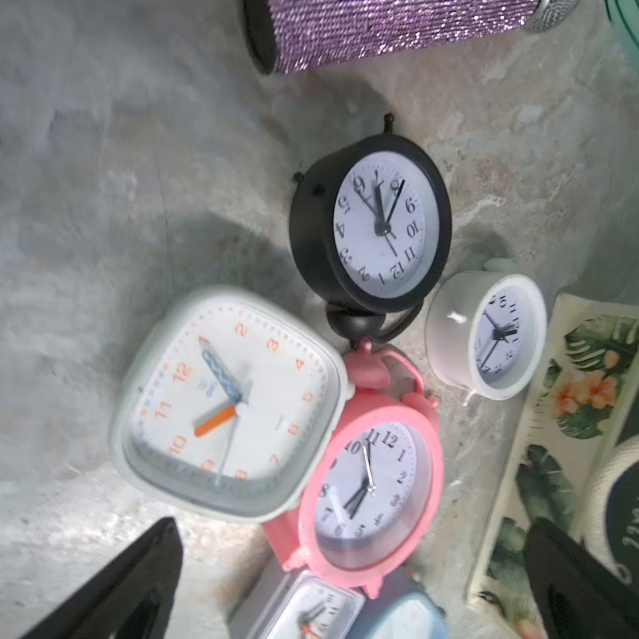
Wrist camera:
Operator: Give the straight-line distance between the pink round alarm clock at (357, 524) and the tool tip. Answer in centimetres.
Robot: 14.5 centimeters
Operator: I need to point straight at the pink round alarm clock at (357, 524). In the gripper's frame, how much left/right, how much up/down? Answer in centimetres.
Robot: right 0.3 centimeters / down 11.7 centimeters
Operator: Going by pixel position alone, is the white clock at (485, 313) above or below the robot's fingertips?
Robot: above
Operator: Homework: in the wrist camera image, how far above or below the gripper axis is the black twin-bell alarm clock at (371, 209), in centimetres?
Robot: up 5.3 centimeters
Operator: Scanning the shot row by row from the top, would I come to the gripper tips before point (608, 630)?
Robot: yes
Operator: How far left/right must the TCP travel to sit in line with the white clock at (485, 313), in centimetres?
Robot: right 9.4 centimeters
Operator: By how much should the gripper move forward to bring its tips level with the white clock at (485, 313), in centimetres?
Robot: 16.8 centimeters
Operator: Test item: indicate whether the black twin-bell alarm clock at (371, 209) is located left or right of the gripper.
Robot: right
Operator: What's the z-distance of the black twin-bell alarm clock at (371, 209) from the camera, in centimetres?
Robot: 19.5 centimeters
